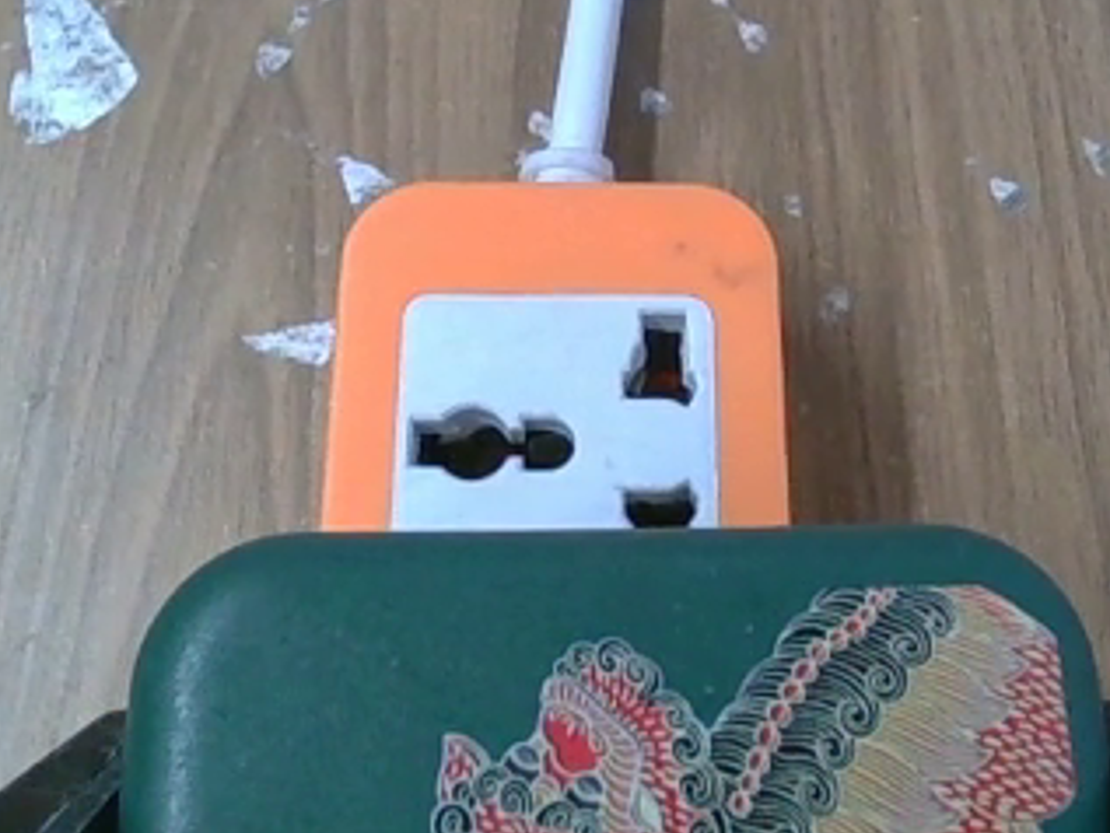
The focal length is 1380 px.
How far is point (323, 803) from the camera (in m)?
0.073
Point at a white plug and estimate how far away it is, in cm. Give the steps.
Location: (558, 411)
Edge pixels: (400, 413), (716, 413)
Size in the image = 716 - 400 = 316 px
Physical size ≈ 3.3 cm
Depth = focal length · physical size / size in the image = 1380 · 3.3 / 316 = 14.4 cm
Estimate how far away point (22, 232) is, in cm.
18.9
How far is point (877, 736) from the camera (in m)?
0.075
